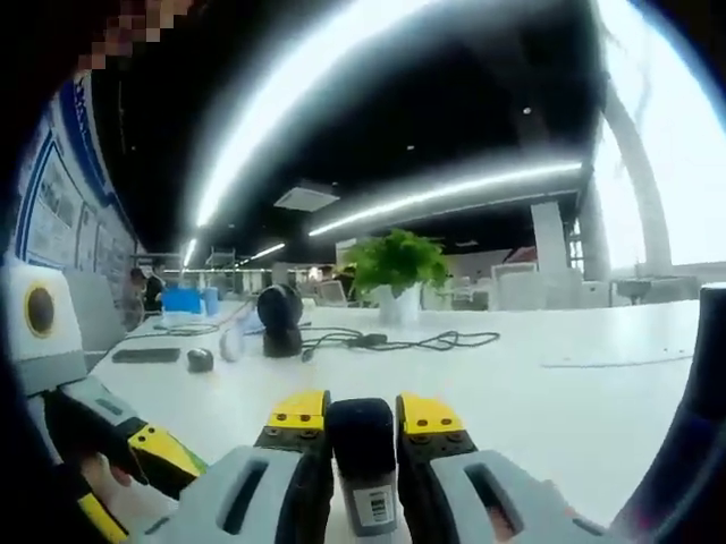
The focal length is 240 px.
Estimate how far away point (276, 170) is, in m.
3.044
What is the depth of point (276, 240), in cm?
519.8
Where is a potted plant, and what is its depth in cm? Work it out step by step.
Position in the image: (394, 263)
Edges: (358, 292), (445, 260)
Size in pixels = √((445 - 358)² + (292 - 260)²) = 93 px
Real size ≈ 29.4 cm
Depth = focal length · real size / size in pixels = 240 · 29.4 / 93 = 75.9 cm
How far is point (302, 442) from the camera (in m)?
0.061
